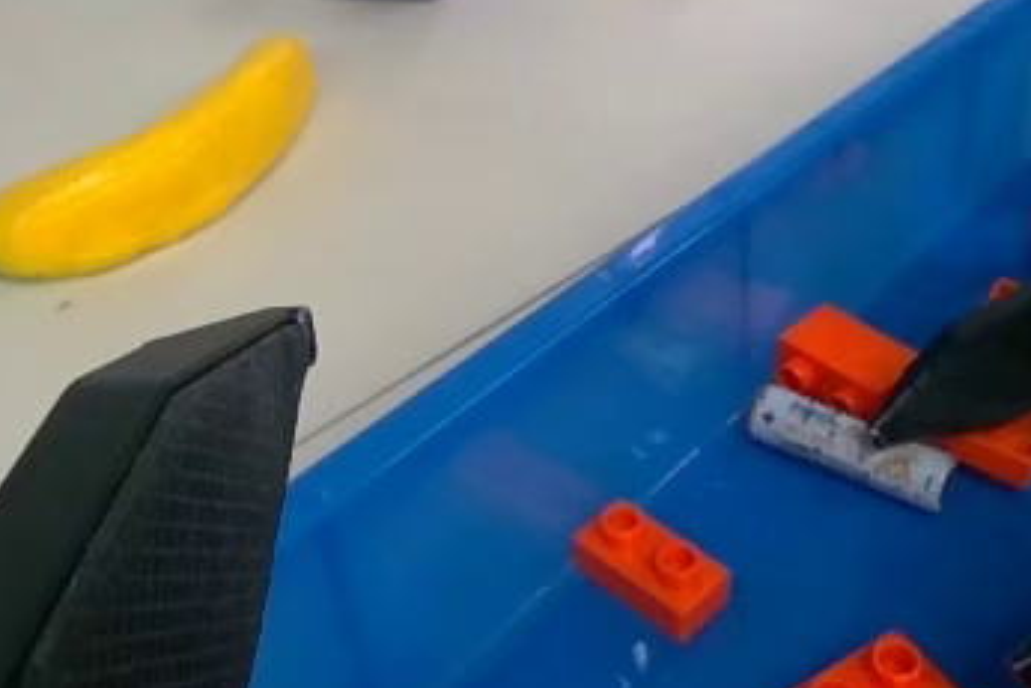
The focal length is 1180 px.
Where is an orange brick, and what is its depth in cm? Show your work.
Location: (630, 552)
Edges: (590, 523), (713, 612)
Apparent span = √((713 − 590)² + (612 − 523)²) = 152 px
Physical span ≈ 3.1 cm
Depth = focal length × physical span ÷ apparent span = 1180 × 3.1 ÷ 152 = 24.1 cm
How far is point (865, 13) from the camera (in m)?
0.492
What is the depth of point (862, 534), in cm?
25.3
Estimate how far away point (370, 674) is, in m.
0.210
